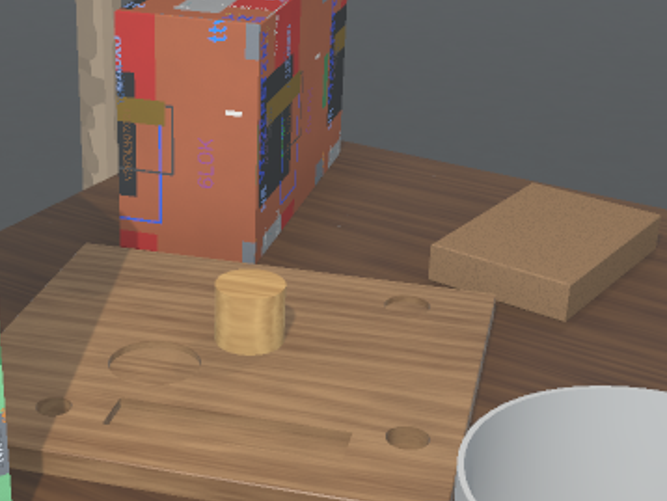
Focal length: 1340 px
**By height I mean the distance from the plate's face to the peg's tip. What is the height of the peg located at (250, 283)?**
1.0 inches

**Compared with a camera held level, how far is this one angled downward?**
24 degrees

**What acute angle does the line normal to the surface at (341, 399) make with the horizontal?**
90 degrees

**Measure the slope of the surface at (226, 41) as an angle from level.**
90 degrees

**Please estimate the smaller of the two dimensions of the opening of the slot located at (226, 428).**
0.8 inches

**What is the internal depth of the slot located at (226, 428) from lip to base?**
0.2 inches

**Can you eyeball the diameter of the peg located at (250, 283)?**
1.2 inches

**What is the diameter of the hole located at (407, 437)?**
0.7 inches

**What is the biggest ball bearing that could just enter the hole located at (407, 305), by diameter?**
0.8 inches

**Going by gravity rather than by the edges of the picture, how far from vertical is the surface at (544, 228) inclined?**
90 degrees

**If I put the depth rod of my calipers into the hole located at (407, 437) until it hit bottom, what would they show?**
0.3 inches

